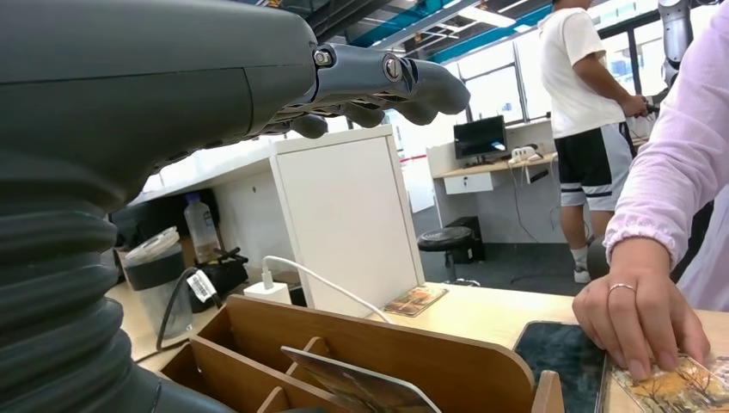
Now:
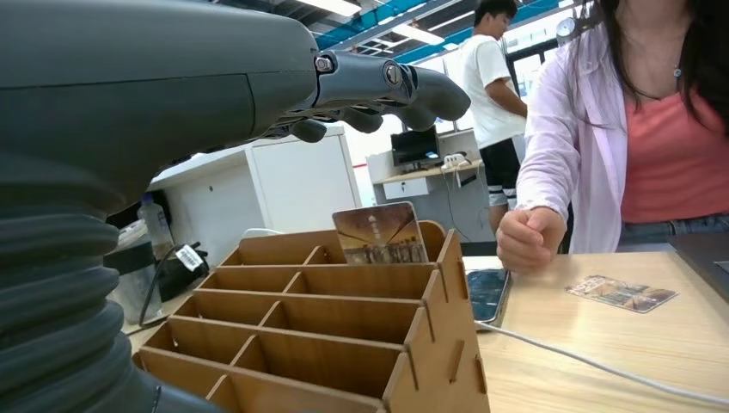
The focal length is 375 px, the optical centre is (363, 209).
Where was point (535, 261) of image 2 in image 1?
[652, 325]
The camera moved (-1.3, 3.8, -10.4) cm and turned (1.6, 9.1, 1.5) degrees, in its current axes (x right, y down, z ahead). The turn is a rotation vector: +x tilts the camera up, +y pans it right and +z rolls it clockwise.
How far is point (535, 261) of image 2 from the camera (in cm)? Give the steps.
In image 1: (652, 325)
Lens distortion: small
Corrected for the turn = (652, 325) rotated by (-1.6, -9.1, -1.5) degrees = (571, 318)
Parallax in y = 318 − 261 = 57 px
Pixels from centre = 318 − 209 = 109 px
Depth = (focal length × move down − pixels from centre × move ahead) / parallax = (375 × 3.8 − 109 × (-10.4)) / 57 = (1425 − (-1133.6)) / 57 = 2558.6 / 57 = 44.9 cm
